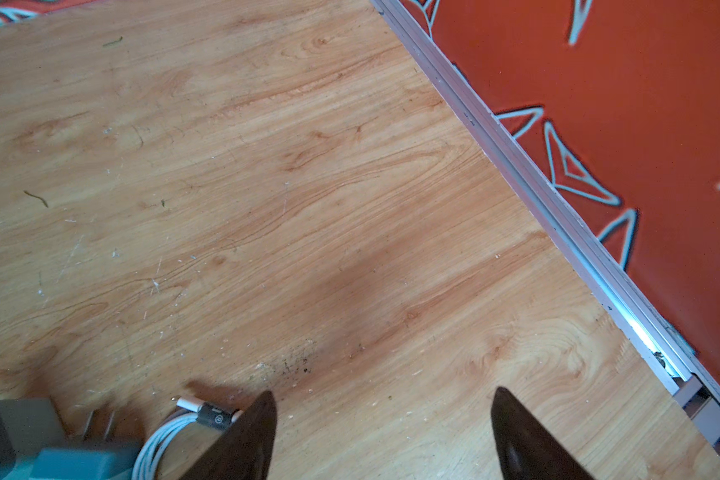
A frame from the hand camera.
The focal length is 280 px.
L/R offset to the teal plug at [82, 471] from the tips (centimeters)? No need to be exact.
Should be 17cm to the left.
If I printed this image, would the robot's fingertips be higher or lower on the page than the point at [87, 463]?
The robot's fingertips are higher in the image.
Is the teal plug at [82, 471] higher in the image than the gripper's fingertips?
No.
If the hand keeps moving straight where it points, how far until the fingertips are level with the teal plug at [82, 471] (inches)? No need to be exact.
About 1in, forward only.
